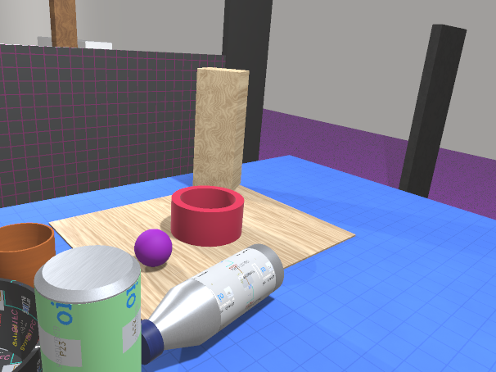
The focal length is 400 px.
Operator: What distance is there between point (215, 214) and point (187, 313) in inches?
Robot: 8
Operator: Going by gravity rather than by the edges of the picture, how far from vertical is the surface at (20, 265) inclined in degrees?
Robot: 1
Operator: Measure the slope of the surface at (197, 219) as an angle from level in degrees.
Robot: 90
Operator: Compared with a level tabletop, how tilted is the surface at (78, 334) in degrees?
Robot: 90
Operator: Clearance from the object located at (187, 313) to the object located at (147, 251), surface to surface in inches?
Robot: 3
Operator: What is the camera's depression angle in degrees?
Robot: 19
